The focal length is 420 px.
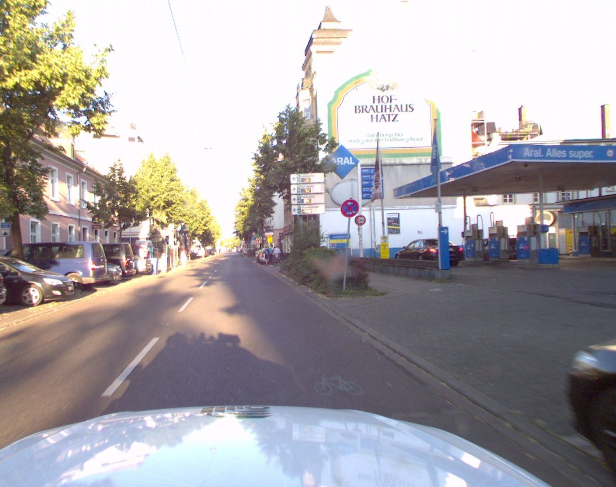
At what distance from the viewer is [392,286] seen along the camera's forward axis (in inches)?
589

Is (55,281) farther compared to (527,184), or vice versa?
(527,184)

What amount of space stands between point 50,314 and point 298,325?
659 centimetres

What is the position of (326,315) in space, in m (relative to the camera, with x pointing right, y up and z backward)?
(0.34, -1.58, -9.62)

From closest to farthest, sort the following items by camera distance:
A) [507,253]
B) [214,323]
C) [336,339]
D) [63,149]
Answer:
[336,339], [214,323], [63,149], [507,253]

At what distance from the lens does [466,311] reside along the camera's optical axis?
31.3 feet

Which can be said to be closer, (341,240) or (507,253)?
(507,253)

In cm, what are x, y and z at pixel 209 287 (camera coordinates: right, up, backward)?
(-404, -173, -1655)

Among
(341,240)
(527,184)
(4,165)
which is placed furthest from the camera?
(341,240)

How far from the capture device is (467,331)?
7604 mm

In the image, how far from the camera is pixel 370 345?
6781 millimetres

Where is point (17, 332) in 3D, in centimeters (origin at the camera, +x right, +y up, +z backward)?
(-581, -177, -756)

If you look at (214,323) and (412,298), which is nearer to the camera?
(214,323)

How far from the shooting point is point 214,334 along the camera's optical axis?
23.6ft

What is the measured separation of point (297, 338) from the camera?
7.15 meters

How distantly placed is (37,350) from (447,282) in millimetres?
12773

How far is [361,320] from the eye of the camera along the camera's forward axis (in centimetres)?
872

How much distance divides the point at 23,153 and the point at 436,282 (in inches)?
564

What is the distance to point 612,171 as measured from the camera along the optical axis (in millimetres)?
21310

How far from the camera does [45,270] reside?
12.5 metres

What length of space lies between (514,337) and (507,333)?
33 centimetres

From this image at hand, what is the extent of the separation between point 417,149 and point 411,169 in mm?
1818

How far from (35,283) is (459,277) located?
13.9 m
